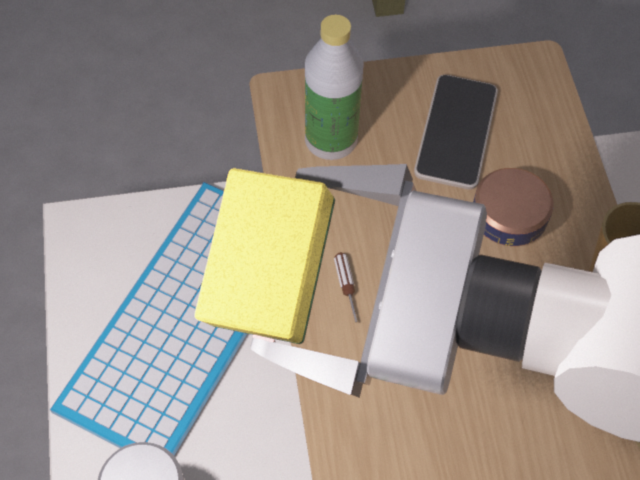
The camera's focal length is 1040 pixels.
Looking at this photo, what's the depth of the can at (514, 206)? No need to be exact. 112 cm
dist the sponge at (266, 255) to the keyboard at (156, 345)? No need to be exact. 40 cm
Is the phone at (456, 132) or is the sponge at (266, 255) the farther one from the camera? the phone
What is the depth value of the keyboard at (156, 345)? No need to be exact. 105 cm
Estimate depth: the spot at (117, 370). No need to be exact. 104 cm
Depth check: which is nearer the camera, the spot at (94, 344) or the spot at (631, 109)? the spot at (94, 344)
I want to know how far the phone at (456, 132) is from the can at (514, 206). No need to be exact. 13 cm
